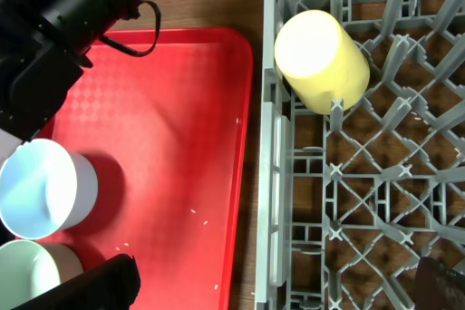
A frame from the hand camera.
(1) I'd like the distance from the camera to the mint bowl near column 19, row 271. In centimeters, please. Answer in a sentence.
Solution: In this image, the depth of the mint bowl near column 19, row 271 is roughly 36.2 centimeters.
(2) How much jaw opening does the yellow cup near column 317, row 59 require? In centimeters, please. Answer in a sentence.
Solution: Width-wise, the yellow cup near column 317, row 59 comes in at 6.3 centimeters.
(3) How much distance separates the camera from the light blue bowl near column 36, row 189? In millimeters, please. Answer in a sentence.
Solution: Relative to the camera, the light blue bowl near column 36, row 189 sits at a depth of 377 millimeters.
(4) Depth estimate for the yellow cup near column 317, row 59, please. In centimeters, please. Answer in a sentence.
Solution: The yellow cup near column 317, row 59 is at a depth of 23.4 centimeters.
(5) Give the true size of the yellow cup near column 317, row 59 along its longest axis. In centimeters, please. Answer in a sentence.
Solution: End to end, the yellow cup near column 317, row 59 spans about 10.1 centimeters.
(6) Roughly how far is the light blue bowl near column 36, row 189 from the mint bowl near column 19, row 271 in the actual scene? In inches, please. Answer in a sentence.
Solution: The Euclidean distance from the light blue bowl near column 36, row 189 to the mint bowl near column 19, row 271 measures 4.0 inches.
